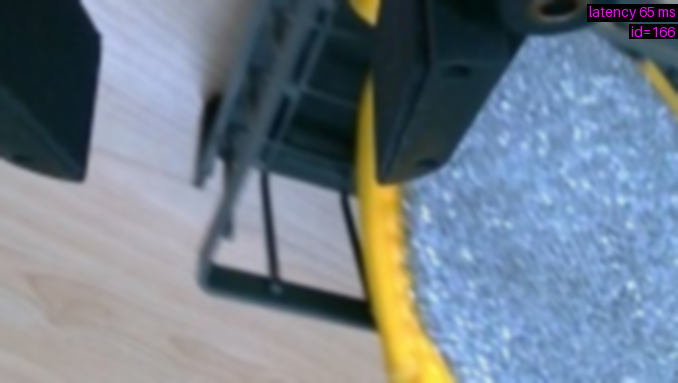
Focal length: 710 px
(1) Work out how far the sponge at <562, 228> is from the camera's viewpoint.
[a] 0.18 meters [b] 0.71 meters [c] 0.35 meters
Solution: [a] 0.18 meters
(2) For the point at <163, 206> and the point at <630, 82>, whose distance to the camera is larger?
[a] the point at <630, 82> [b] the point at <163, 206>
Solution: [b] the point at <163, 206>
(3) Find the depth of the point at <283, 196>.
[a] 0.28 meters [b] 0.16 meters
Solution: [a] 0.28 meters
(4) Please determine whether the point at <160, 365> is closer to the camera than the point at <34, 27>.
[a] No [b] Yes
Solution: [a] No
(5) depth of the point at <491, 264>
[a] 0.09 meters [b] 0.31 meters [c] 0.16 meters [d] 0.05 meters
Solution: [c] 0.16 meters
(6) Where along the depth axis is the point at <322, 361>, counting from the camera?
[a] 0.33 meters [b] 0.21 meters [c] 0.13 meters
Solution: [a] 0.33 meters
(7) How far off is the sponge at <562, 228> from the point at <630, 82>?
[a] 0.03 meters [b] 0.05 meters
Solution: [b] 0.05 meters
